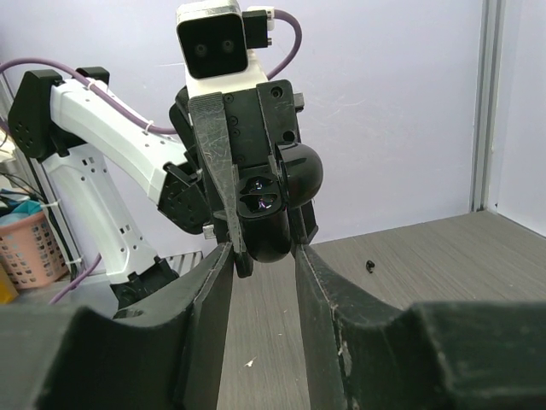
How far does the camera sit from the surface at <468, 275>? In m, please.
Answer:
0.590 m
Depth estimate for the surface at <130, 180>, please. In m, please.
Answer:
0.765 m
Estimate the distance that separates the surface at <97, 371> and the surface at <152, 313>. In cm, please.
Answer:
3.3 cm
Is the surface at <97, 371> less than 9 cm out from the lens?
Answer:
yes
